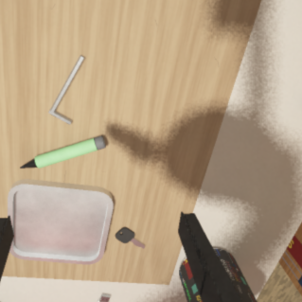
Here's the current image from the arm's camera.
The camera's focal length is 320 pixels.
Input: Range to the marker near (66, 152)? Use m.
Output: Around 0.306 m.
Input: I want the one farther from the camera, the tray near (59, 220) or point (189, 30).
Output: The tray near (59, 220).
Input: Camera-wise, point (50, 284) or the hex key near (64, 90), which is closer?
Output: The hex key near (64, 90).
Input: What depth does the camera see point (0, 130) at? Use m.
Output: Around 0.297 m.
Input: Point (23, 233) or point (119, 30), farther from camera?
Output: Point (23, 233).
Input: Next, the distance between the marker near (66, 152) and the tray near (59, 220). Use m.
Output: Around 0.094 m.
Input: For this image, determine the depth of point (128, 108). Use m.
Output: Around 0.310 m.
